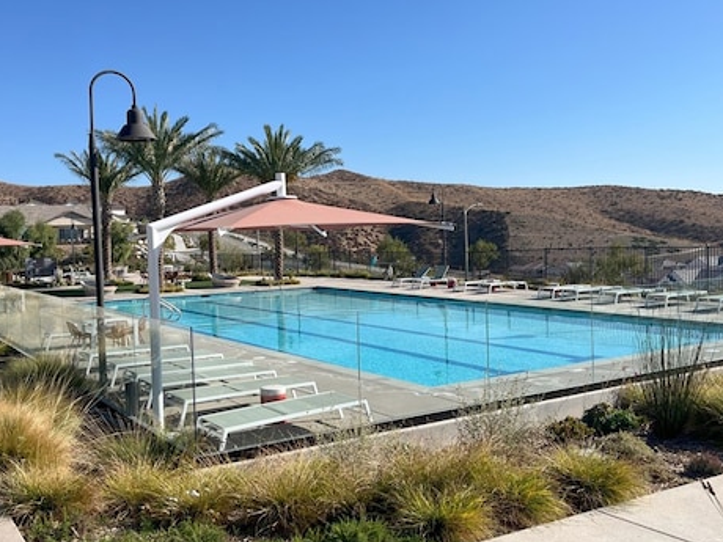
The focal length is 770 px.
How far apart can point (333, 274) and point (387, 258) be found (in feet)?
8.51

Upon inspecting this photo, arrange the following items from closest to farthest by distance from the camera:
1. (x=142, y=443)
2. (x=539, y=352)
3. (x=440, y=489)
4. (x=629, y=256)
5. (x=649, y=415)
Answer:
(x=440, y=489) < (x=142, y=443) < (x=649, y=415) < (x=539, y=352) < (x=629, y=256)

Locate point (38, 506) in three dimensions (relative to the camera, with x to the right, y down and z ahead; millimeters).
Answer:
(-2205, 1609, 5168)

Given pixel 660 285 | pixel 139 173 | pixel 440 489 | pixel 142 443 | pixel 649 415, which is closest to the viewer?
pixel 440 489

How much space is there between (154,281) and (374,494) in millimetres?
4030

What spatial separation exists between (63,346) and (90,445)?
11.3ft

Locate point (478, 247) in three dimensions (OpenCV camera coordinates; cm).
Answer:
(568, -114, 3738)

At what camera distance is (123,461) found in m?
5.89

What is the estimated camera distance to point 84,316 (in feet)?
29.7

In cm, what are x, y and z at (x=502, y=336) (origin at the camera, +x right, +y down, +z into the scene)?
(191, 90, 1045)

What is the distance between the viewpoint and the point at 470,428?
6427 mm

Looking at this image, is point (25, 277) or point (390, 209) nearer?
point (25, 277)

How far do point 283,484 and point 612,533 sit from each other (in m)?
2.09

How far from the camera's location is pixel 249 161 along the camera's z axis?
32531 millimetres

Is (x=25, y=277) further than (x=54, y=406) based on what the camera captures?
Yes

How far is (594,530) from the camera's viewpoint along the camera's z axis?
4.84m

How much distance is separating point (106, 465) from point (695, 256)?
30.3m

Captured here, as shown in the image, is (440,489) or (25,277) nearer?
(440,489)

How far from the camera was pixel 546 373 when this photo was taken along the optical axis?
8.90 metres

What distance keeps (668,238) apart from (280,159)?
38.5 metres

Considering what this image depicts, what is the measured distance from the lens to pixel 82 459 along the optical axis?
6156mm

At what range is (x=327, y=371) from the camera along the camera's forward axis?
994 cm

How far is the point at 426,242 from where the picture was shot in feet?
206
